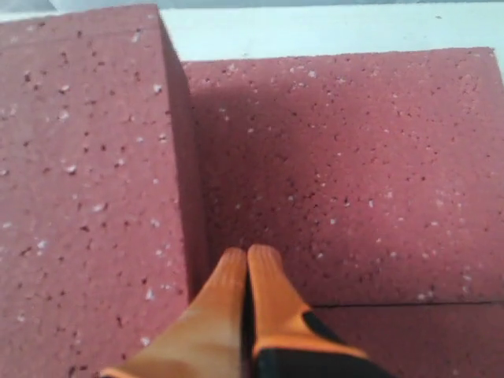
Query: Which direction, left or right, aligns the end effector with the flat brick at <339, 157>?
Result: Right
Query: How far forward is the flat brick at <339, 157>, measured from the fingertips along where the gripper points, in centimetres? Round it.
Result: 6 cm
